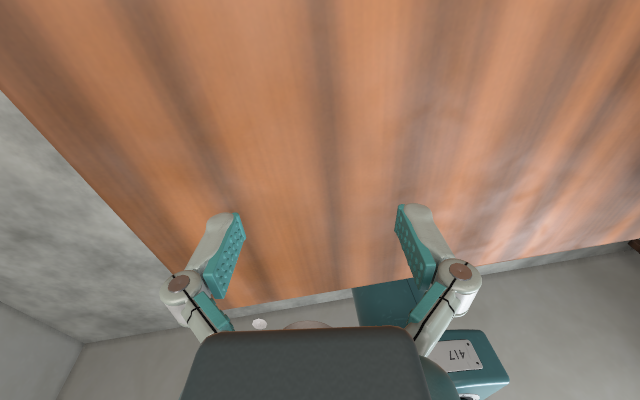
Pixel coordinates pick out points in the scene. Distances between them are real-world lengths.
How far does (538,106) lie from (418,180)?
6.5 cm

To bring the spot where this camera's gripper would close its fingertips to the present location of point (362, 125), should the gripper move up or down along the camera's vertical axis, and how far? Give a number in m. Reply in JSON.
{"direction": "up", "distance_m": 0.044}

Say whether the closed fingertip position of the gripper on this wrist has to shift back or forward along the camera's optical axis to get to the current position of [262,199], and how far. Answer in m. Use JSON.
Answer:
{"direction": "forward", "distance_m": 0.026}

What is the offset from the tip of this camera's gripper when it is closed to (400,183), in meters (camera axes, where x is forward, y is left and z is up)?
(0.030, -0.047, 0.019)

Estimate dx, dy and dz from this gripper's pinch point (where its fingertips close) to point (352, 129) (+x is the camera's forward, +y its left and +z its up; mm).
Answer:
(4, -16, 43)

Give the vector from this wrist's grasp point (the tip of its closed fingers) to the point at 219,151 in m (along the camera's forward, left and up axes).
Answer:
(0.004, 0.047, 0.032)

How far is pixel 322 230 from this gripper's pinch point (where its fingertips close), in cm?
5.0

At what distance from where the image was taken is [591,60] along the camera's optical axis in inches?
4.52

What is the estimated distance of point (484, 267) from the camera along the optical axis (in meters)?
1.821

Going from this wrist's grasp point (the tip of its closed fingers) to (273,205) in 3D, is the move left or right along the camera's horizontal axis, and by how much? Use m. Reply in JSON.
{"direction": "left", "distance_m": 0.026}

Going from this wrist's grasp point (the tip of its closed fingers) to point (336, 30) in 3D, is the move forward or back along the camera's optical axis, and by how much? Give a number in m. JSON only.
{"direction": "back", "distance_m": 0.023}

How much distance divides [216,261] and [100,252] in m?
1.614

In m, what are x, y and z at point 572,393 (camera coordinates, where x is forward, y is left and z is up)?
(1.355, -1.316, -1.008)

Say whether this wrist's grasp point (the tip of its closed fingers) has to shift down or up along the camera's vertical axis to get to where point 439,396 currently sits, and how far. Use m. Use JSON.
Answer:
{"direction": "down", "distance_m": 0.027}

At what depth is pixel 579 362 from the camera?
1.446m

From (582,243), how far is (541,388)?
5.896 feet

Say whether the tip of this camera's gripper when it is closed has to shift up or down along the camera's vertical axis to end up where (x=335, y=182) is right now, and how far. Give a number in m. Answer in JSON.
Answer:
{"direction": "up", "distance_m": 0.019}

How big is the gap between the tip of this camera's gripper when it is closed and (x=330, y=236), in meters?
0.057

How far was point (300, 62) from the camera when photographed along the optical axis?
0.102 meters

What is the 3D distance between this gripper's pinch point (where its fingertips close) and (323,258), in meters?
0.077
